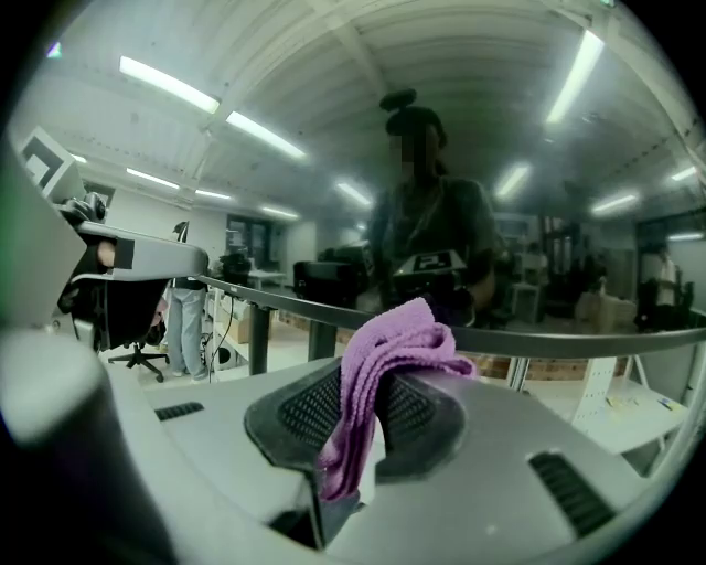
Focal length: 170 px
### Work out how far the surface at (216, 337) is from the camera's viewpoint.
1053 mm

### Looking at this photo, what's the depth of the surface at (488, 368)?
787 mm

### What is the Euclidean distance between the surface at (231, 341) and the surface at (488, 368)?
1578 mm

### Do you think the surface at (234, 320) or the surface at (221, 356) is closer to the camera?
The surface at (234, 320)

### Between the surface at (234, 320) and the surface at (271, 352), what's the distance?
310 mm

